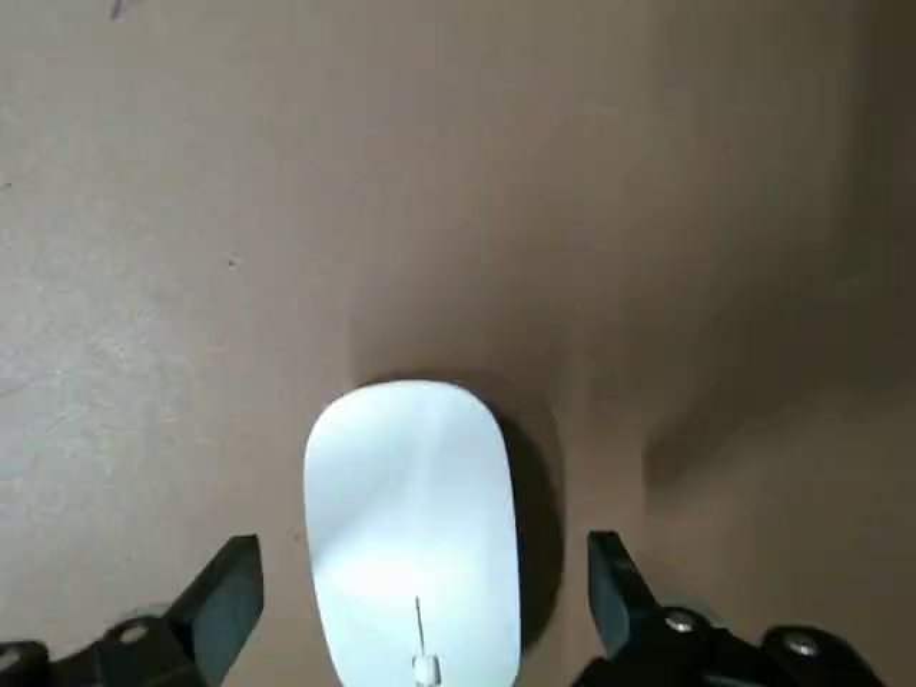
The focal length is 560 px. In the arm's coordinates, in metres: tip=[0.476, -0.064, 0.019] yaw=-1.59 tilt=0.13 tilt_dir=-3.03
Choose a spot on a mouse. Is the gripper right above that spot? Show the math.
Mouse: pixel (411, 523)
Spot straight below the gripper: (429, 540)
Error right in the image: about -0.004 m
Error up in the image: about 0.007 m
Image right, in the arm's axes = (cos(yaw), sin(yaw)) = (cos(-1.59), sin(-1.59)) = (-0.019, -1.000)
Image up, in the arm's axes = (-sin(yaw), cos(yaw)) = (1.000, -0.019)
Move = error right * image right + error up * image up = -0.004 * (-0.019, -1.000) + 0.007 * (1.000, -0.019) = (0.007, 0.004) m
New position = tip + move = (0.476, -0.064) + (0.007, 0.004) = (0.483, -0.060) m
Length of the move = sqrt(0.007^2 + 0.004^2) = 0.008 m
Lined up (within 0.02 m)? 0.008 < 0.02, so yes
